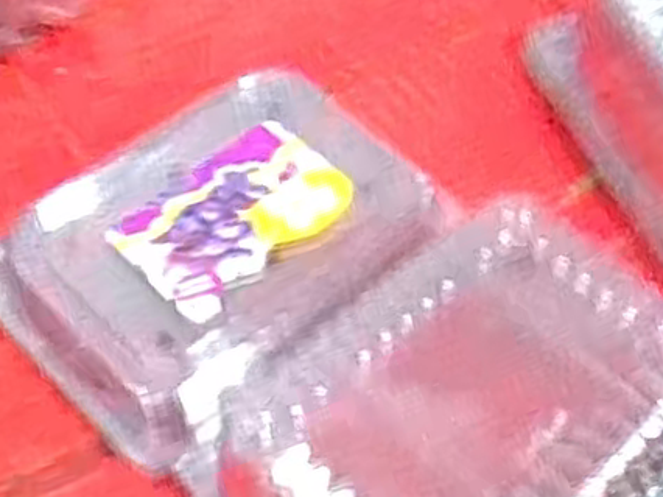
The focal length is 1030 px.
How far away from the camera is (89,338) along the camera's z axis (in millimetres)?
468

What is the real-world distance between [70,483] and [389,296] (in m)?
0.166

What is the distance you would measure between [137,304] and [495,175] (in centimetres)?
21.0

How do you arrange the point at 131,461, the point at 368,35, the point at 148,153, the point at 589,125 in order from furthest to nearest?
1. the point at 368,35
2. the point at 589,125
3. the point at 148,153
4. the point at 131,461

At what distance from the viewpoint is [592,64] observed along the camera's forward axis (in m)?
0.571

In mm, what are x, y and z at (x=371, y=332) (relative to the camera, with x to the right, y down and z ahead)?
(16, 33, 408)

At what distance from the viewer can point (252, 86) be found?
539 mm

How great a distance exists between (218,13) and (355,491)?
35.4cm

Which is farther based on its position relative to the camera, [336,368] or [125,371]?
[125,371]

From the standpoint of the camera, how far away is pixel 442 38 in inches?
25.04

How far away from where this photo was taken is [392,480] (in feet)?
1.247

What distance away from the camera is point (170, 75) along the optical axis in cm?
61.0

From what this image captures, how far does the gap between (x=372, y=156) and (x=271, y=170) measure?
0.166 ft

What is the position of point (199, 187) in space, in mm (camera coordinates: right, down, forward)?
(-62, -29, 505)

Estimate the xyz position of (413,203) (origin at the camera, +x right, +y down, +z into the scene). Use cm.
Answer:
(4.0, -2.2, 50.5)

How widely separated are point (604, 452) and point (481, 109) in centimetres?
27.0

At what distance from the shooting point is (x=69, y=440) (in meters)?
0.468

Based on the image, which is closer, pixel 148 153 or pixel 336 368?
pixel 336 368

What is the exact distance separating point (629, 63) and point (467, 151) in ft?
0.323

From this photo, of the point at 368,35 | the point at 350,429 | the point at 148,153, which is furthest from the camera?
the point at 368,35

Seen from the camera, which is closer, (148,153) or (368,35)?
(148,153)

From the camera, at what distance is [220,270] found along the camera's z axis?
1.572ft

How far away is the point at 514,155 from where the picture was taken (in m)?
0.573
